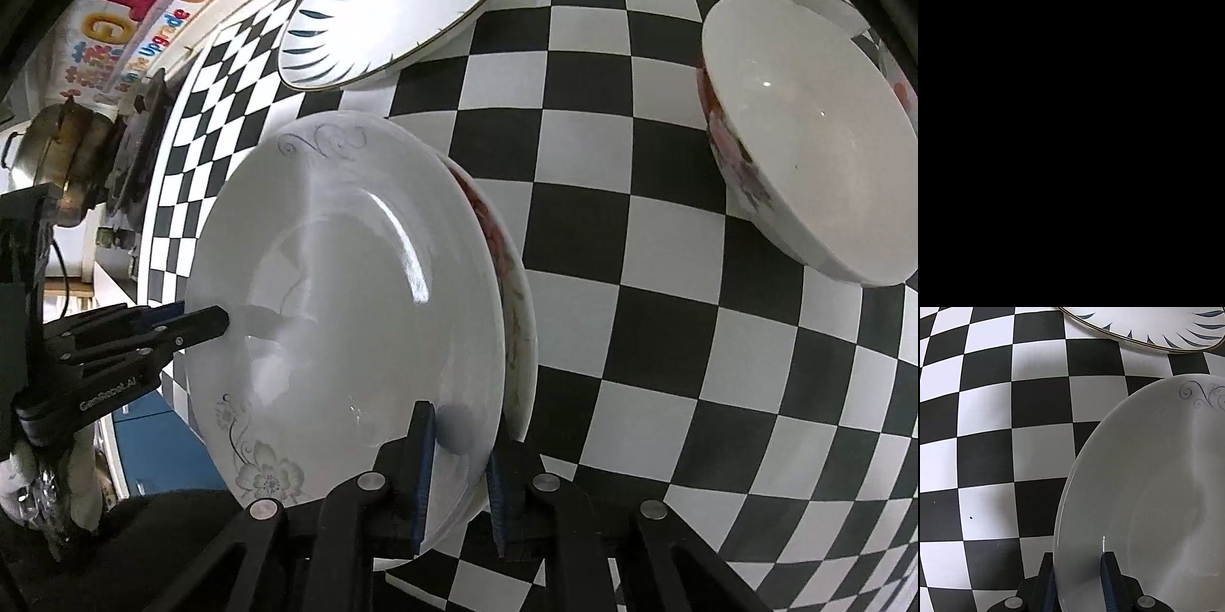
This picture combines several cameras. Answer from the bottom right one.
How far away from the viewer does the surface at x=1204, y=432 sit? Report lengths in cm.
That's 14.0 cm.
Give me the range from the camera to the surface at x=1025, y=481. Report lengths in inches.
Maybe 6.9 in.
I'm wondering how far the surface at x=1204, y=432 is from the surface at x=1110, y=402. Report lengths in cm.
Around 7.7 cm.
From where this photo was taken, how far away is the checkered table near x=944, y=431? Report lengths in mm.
I'd say 177 mm.
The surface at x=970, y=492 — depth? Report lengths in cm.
It's roughly 17.3 cm from the lens.
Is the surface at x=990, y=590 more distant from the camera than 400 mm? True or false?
false
